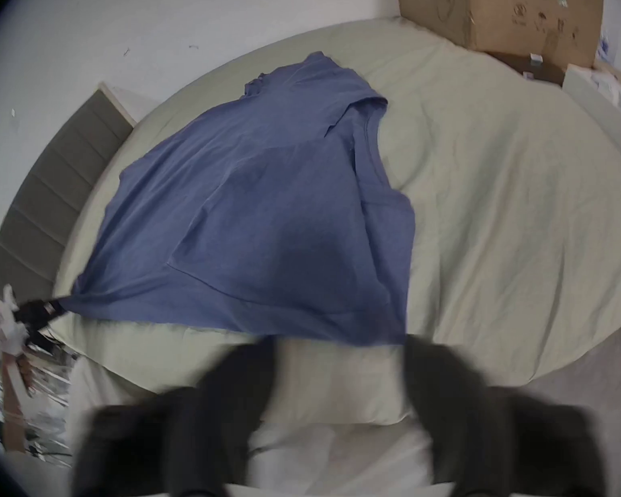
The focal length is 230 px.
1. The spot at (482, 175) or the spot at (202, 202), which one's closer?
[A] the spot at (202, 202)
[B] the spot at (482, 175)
B
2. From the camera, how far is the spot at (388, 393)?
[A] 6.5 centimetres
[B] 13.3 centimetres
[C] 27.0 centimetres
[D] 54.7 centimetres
B
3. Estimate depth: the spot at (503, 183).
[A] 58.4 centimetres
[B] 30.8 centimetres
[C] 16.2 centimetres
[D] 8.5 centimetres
C
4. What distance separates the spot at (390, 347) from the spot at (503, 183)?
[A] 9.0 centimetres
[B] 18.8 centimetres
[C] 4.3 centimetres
B
